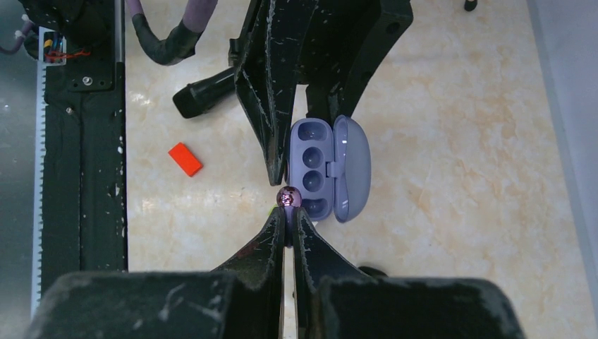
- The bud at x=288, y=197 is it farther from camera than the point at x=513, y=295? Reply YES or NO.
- NO
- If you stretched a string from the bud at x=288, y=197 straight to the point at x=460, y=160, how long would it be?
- about 17.3 inches
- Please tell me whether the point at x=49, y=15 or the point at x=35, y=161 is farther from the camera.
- the point at x=35, y=161
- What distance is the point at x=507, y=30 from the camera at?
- about 21.0 inches
